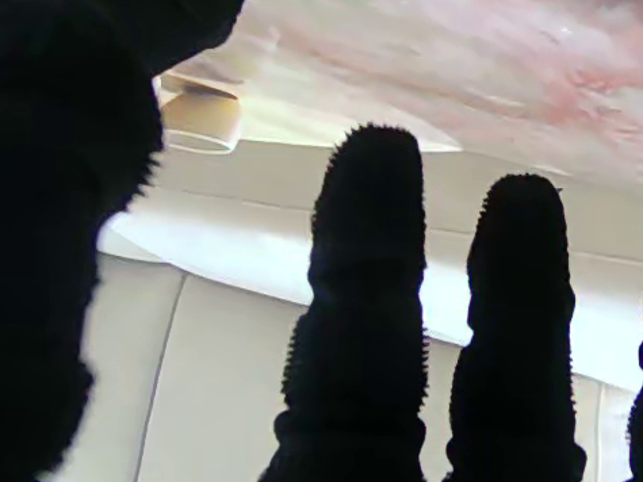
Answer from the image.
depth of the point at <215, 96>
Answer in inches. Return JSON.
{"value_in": 27.2}

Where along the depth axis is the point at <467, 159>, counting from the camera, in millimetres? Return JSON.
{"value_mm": 530}

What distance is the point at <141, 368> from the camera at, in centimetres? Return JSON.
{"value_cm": 68.0}

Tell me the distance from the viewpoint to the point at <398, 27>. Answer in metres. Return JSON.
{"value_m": 0.306}

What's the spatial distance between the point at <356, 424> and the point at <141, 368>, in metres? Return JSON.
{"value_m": 0.594}

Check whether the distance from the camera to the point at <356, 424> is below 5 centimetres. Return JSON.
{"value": false}

